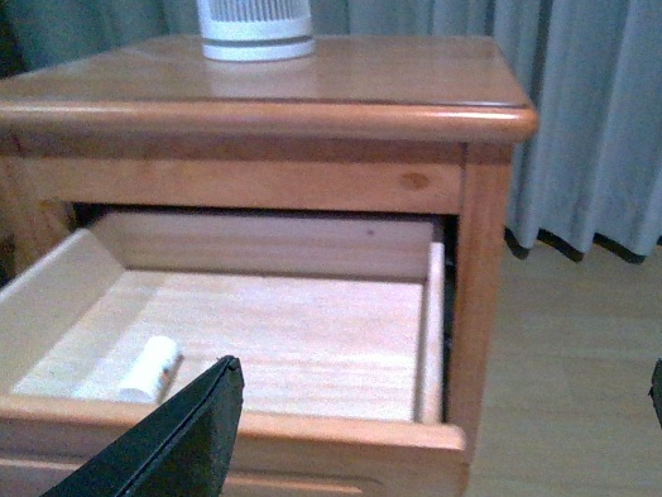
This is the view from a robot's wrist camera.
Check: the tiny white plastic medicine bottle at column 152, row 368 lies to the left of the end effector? Yep.
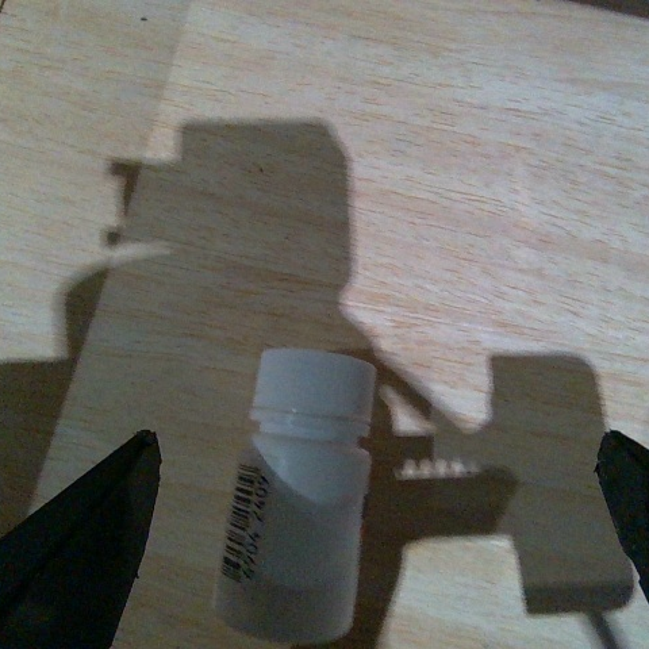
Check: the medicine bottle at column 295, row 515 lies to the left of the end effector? Yep.
